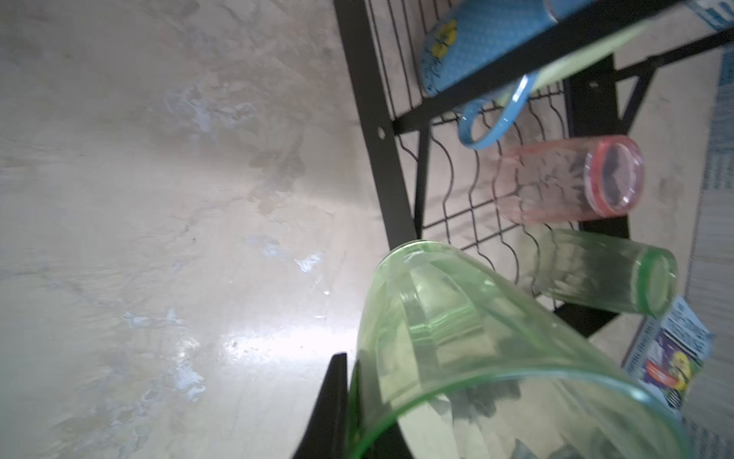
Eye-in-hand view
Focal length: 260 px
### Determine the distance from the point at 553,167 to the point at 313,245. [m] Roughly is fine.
0.24 m

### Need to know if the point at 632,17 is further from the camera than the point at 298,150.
no

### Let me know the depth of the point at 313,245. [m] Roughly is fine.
0.24 m

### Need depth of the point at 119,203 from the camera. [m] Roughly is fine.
0.19 m

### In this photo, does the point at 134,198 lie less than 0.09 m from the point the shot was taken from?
no

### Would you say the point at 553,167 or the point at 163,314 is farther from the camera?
the point at 553,167

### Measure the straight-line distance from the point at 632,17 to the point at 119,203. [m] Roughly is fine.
0.29 m

